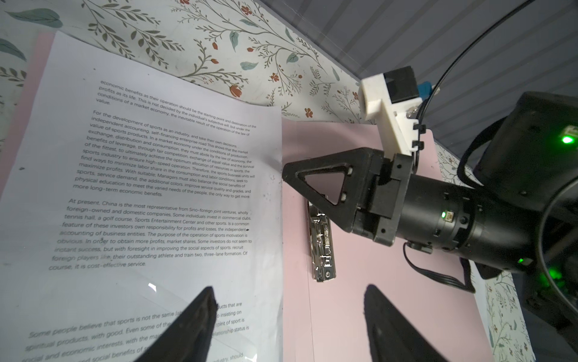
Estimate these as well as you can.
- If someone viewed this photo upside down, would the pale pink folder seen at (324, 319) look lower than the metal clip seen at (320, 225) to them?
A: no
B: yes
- A: no
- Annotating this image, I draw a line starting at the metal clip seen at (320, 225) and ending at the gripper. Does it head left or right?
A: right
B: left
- B: left
